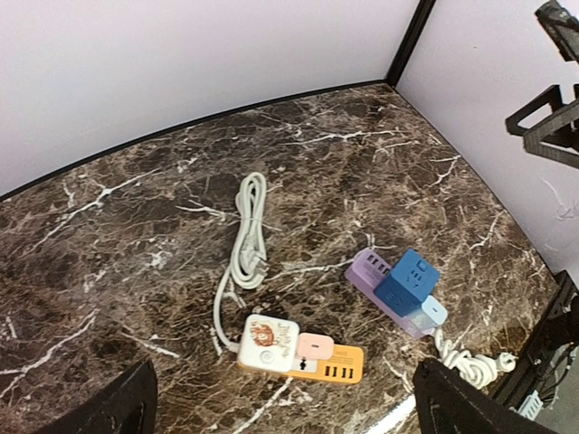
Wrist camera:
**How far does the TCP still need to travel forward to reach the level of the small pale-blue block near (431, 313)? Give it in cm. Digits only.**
22.3

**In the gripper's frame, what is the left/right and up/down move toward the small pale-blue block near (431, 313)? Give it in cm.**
right 19.6 and down 17.7

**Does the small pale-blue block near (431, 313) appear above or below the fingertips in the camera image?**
above

